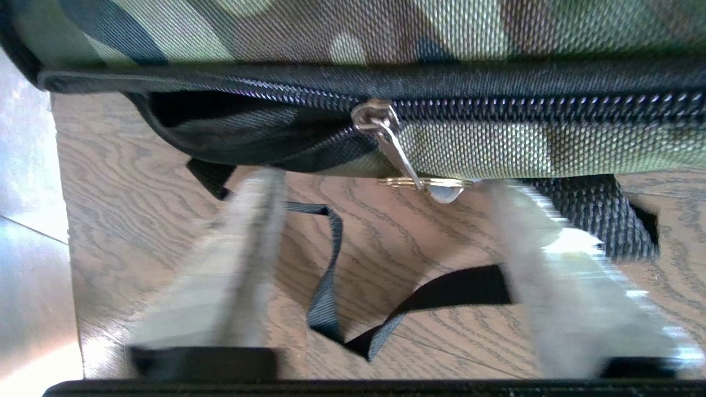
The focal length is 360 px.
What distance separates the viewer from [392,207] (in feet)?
0.842

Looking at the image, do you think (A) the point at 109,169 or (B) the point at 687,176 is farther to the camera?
(A) the point at 109,169

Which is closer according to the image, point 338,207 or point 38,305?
point 338,207

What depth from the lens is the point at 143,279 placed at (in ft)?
1.444

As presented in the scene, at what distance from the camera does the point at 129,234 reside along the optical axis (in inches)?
17.28

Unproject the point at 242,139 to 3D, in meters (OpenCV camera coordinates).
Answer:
(-0.035, -0.020, 0.112)

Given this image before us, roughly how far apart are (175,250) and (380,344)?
0.838 feet

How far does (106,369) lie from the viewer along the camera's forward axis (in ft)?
1.752

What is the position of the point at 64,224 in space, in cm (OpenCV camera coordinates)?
(-42.7, 3.2, 52.0)

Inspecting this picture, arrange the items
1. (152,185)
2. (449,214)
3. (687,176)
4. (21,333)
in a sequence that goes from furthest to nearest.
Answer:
1. (21,333)
2. (152,185)
3. (449,214)
4. (687,176)

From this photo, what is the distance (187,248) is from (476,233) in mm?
303

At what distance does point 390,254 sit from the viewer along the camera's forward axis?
10.37 inches

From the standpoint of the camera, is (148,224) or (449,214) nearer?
(449,214)

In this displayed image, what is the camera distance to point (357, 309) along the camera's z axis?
0.938 ft

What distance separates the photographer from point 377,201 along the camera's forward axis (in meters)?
0.262

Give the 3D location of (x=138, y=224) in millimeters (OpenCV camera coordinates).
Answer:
(-260, 26, 426)

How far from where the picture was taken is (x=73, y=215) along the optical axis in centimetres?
50.4

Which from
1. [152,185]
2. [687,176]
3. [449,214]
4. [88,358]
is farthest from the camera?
[88,358]

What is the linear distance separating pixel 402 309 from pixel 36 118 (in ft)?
1.952

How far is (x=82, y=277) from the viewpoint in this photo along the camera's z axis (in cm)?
52.2

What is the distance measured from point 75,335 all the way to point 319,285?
0.515 m

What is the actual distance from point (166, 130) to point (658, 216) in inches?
9.19

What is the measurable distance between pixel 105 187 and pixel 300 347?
332mm
